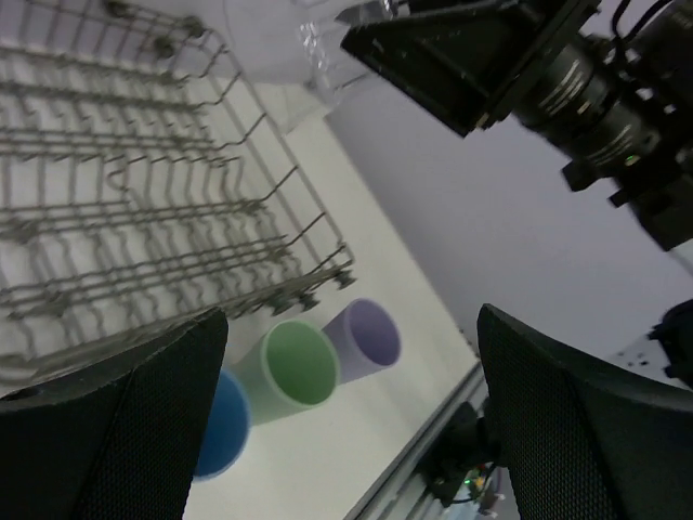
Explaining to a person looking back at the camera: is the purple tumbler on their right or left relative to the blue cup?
Left

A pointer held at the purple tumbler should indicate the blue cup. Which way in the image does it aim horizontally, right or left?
Left

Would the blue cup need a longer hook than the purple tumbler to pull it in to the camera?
No

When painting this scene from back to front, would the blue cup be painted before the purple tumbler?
No

